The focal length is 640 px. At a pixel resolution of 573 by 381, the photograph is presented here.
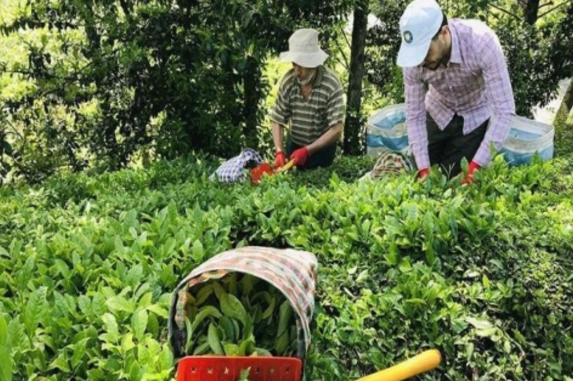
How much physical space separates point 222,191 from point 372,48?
14.9ft

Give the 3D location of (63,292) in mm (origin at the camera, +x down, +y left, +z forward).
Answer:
(412, 896, 2591)

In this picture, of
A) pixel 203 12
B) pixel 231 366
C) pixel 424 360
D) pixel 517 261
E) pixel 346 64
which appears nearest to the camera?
pixel 231 366

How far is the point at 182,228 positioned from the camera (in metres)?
3.11

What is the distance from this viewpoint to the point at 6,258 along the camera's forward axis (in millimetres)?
2995

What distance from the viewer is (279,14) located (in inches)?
232

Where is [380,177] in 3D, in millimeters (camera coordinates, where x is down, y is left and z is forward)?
(-80, -586, 3993)

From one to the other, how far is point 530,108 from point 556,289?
19.2ft

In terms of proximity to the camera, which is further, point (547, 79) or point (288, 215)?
point (547, 79)

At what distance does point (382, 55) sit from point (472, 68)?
4539 mm

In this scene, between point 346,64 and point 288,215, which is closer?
point 288,215

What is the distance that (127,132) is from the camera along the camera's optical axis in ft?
22.6

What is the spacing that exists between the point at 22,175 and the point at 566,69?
6644mm

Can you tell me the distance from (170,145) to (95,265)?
375cm

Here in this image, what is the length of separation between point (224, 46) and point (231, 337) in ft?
12.8

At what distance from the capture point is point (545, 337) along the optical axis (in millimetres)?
2610

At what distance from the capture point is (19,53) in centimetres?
779

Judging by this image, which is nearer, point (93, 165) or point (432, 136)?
point (432, 136)

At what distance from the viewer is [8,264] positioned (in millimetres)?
2799

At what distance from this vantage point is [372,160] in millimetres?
5562

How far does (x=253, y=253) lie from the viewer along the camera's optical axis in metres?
2.23

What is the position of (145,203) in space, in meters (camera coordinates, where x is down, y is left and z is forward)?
(0.08, 0.84, 3.84)

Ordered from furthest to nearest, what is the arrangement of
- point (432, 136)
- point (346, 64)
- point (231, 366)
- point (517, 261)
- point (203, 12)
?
point (346, 64) > point (203, 12) > point (432, 136) > point (517, 261) > point (231, 366)
